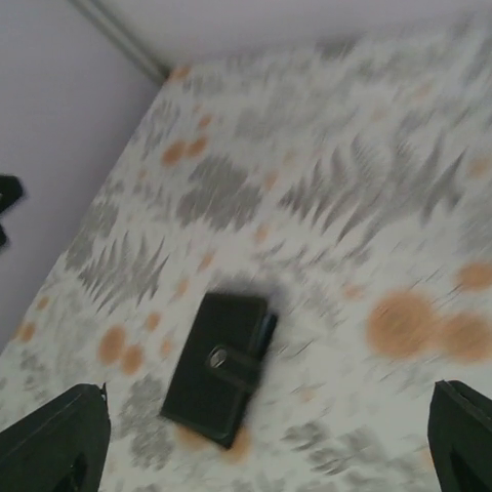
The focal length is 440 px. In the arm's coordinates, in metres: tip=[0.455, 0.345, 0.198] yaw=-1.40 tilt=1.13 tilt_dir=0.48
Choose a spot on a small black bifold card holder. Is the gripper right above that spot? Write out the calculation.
Small black bifold card holder: at (218, 371)
Going straight down, the gripper lands at: (473, 488)
Error right in the image ≈ -0.150 m
Error up in the image ≈ 0.080 m
Image right, in the arm's axes = (cos(yaw), sin(yaw)) = (cos(-1.40), sin(-1.40)) = (0.170, -0.985)
Image up, in the arm's axes = (-sin(yaw), cos(yaw)) = (0.985, 0.170)
Move = error right * image right + error up * image up = -0.150 * (0.170, -0.985) + 0.080 * (0.985, 0.170) = (0.053, 0.161) m
Target = tip + move = (0.455, 0.345) + (0.053, 0.161) = (0.508, 0.506) m
Distance to move = sqrt(0.053^2 + 0.161^2) = 0.169 m
Lined up (within 0.02 m)? 0.169 >= 0.02, so no
